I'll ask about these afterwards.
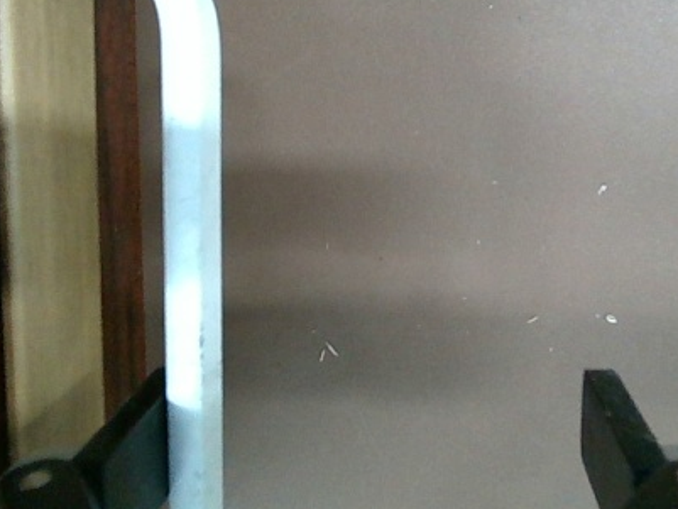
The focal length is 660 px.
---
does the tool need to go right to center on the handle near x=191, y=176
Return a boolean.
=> false
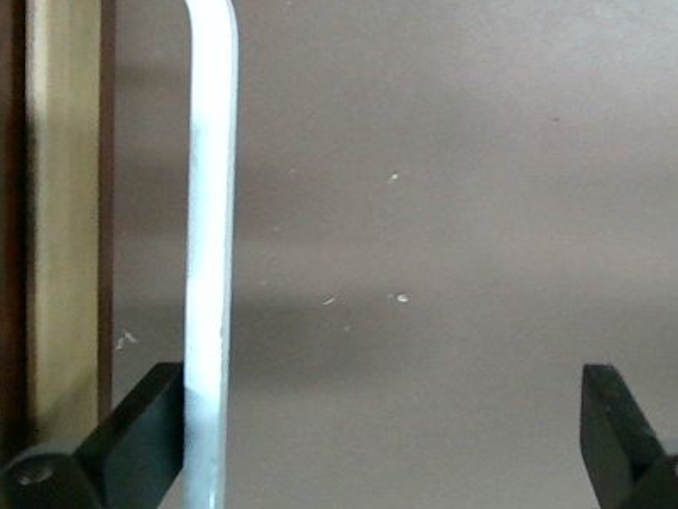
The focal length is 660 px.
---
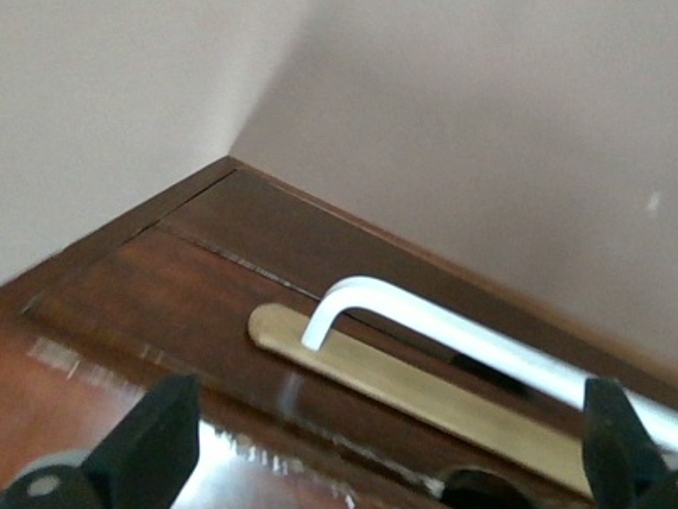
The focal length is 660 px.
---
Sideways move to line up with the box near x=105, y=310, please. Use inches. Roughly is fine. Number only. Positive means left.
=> +4
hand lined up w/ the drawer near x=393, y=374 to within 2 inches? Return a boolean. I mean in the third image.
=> true
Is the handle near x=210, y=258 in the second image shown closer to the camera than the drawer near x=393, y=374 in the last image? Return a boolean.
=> true
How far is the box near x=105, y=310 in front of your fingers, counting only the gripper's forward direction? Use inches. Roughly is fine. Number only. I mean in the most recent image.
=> 2
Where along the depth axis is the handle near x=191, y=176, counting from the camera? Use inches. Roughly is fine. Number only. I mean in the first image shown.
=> 5
